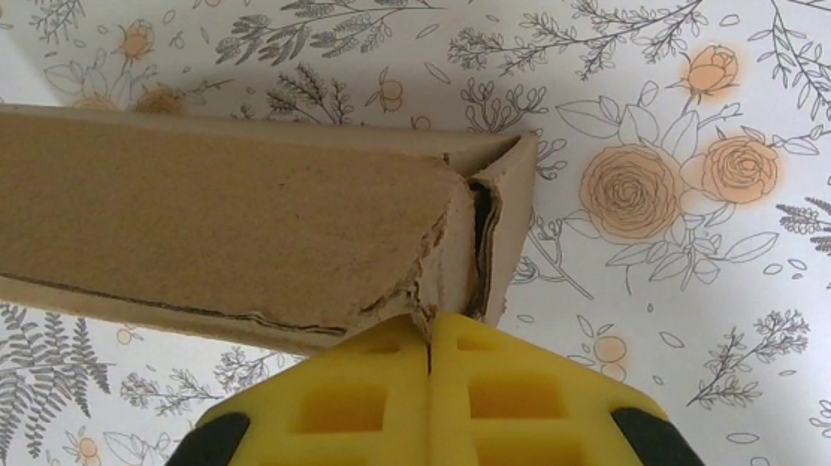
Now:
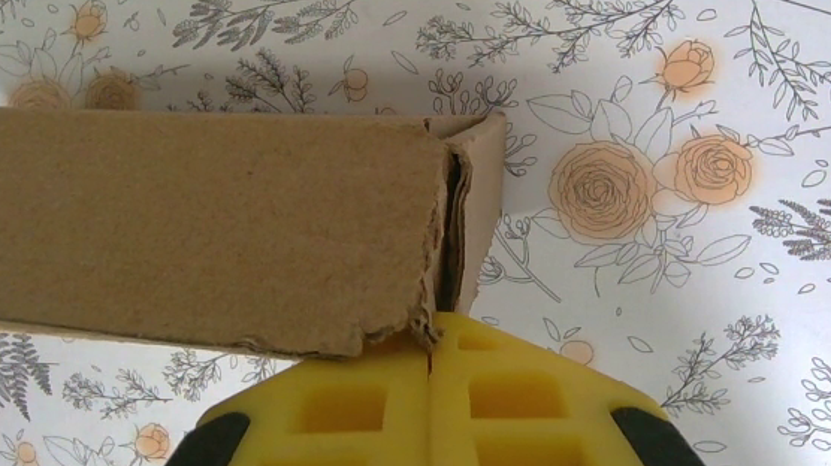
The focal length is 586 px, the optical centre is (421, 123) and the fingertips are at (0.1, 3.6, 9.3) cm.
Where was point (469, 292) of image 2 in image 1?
[496, 306]
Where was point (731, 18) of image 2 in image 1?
[754, 23]
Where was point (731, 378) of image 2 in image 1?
[762, 371]
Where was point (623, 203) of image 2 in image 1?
[652, 204]
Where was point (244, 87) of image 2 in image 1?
[284, 100]
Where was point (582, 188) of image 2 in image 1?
[611, 190]
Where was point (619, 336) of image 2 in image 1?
[651, 332]
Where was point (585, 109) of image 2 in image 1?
[612, 114]
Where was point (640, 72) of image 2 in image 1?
[666, 77]
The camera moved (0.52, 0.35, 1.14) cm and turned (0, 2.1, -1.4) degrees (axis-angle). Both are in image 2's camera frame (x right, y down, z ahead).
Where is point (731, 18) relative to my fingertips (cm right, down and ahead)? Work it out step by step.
In image 1: (754, 23)
Lens distortion: small
Corrected for the turn = (754, 23) rotated by (0, -2.1, 1.4) degrees = (728, 33)
Parallax in y = 33 - 18 = 15 px
Pixels from centre = 33 - 123 = -90 px
Depth = (focal length * move down - pixels from centre * move ahead) / parallax = (586 * 0.35 - (-90) * 1.14) / 15 = (205.1 - (-102.6)) / 15 = 307.7 / 15 = 20.5 cm
Right of the camera ≈ 11.0 cm
Down from the camera ≈ -3.7 cm
Offset = (right, down, depth) - fingertips = (11.0, -3.7, 20.5) - (0.1, 3.6, 9.3) = (10.9, -7.3, 11.2) cm
If I closed now, would that point be between the fingertips? no
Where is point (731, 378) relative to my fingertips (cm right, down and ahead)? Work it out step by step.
In image 1: (762, 371)
Lens distortion: small
Corrected for the turn = (762, 371) rotated by (0, -2.1, 1.4) degrees = (728, 374)
Parallax in y = 374 - 378 = -4 px, too small to triangulate
Depth ≈ 21.7 cm
Right of the camera ≈ 11.7 cm
Down from the camera ≈ 9.6 cm
Offset = (right, down, depth) - fingertips = (11.7, 9.6, 21.7) - (0.1, 3.6, 9.3) = (11.6, 6.0, 12.4) cm
If I closed now, would that point be between the fingertips? no
